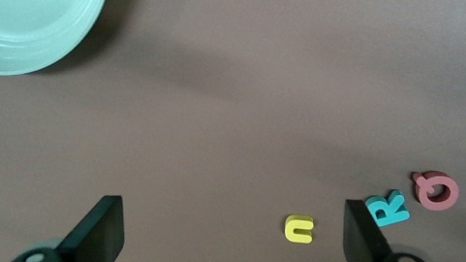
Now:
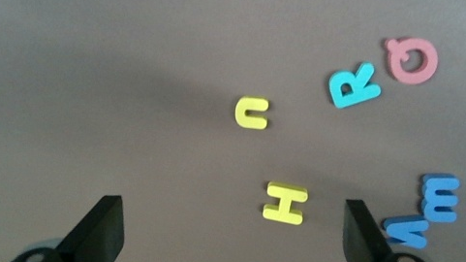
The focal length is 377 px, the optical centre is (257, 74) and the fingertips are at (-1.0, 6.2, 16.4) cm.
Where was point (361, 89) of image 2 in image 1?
[393, 216]
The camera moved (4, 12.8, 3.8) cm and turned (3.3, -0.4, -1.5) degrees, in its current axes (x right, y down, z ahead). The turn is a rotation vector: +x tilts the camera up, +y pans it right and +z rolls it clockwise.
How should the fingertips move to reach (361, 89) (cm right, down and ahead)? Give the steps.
Same point in image 1: (393, 216)
Lens distortion: small
Corrected for the turn = (393, 216) rotated by (-3.3, 0.4, 1.5) degrees = (395, 245)
Shift in y = 245 − 89 = 156 px
Pixels from centre = 245 − 74 = 171 px
Depth = (focal length × move down − pixels from centre × move ahead) ÷ shift = (377 × 12.8 − 171 × 3.8) ÷ 156 = (4825.6 − 649.8) ÷ 156 = 4175.8 ÷ 156 = 26.8 cm
Right of the camera = (x − centre x) × depth ÷ focal length = (361 − 257) × 26.8 ÷ 377 = 7.4 cm
Down from the camera = (y − centre y) × depth ÷ focal length = (89 − 74) × 26.8 ÷ 377 = 1.1 cm
Offset = (right, down, depth) − fingertips = (7.4, 1.1, 26.8) − (-1.0, 6.2, 16.4) = (8.4, -5.1, 10.4) cm
Is that point where the fingertips would close? no
